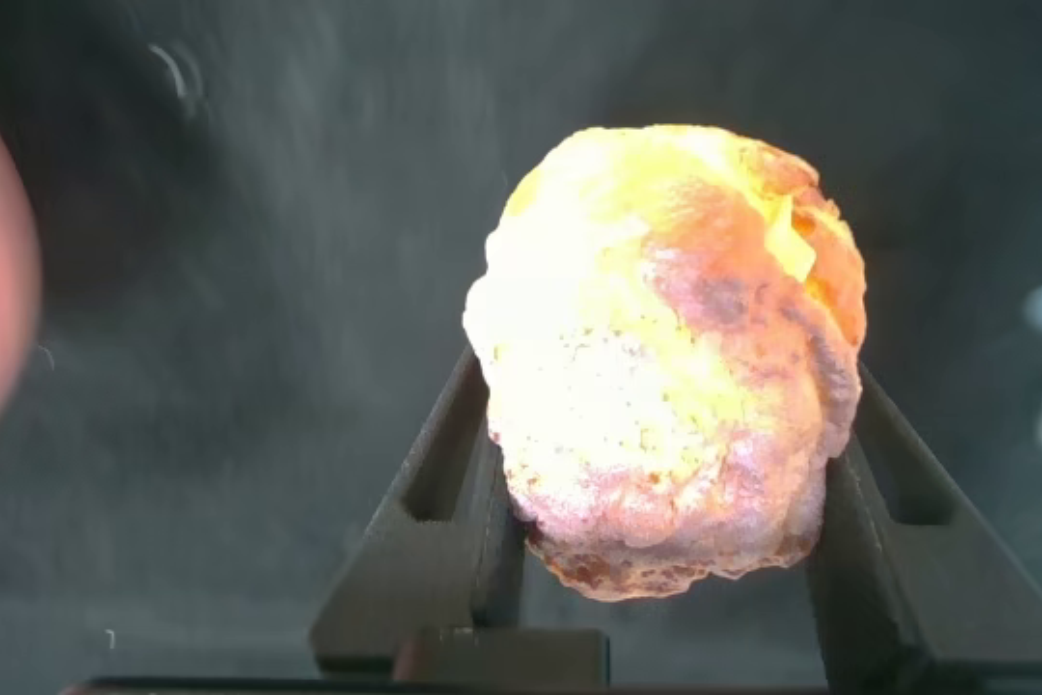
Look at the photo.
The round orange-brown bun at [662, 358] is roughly 5.0 centimetres across.
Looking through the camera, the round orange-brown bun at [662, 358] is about 7.6 centimetres away.
